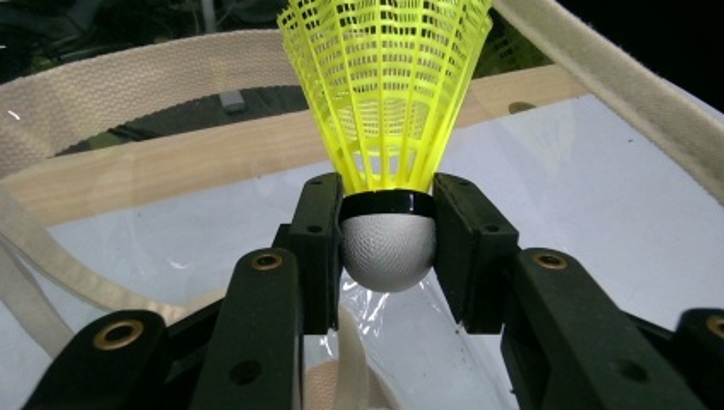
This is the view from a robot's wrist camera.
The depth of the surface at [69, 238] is 26.7 centimeters.
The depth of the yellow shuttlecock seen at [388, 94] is 8.9 centimeters.
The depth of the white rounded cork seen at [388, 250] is 8.9 centimeters.
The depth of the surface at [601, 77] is 9.1 centimeters.
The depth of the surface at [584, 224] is 33.1 centimeters.
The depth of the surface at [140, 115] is 15.2 centimeters.
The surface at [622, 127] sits 44.0 centimeters from the camera.
